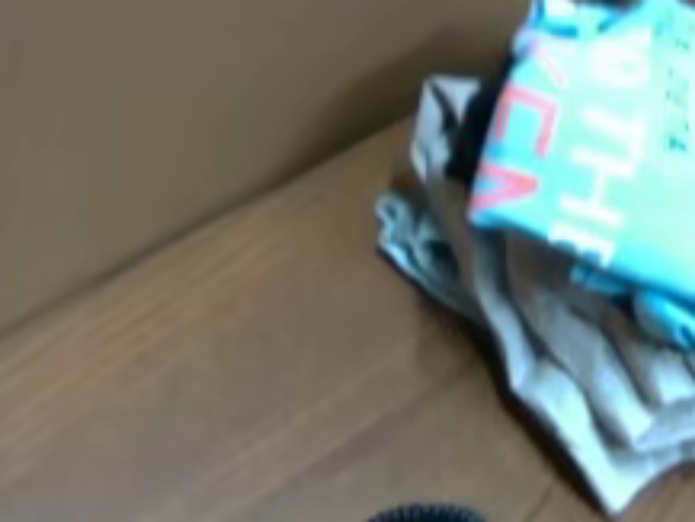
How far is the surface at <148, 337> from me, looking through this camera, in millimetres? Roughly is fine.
594
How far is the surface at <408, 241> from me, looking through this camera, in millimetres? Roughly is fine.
651
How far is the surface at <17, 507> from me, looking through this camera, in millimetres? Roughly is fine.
518
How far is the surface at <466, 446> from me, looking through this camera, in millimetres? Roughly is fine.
586
